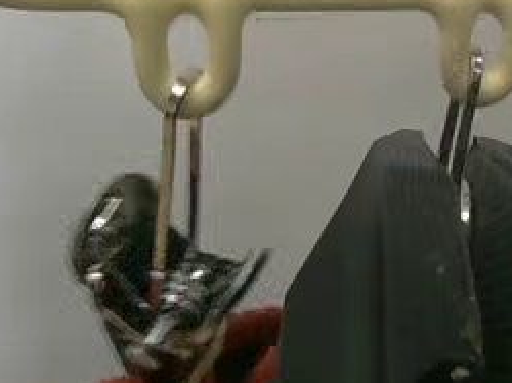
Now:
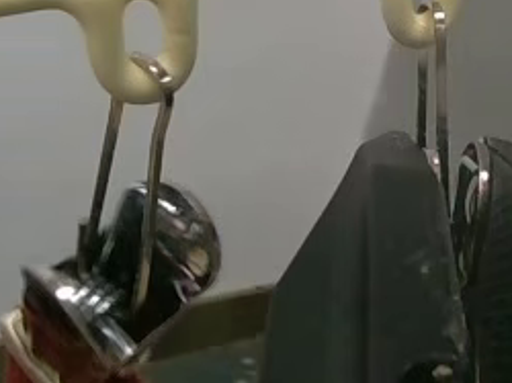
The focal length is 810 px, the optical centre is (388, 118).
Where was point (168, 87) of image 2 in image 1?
moved
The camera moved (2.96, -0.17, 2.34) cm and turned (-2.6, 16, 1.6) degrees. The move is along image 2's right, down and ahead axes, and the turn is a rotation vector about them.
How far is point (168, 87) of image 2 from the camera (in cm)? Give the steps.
In image 1: it moved, so can't triangulate
Estimated depth ≈ 11.8 cm
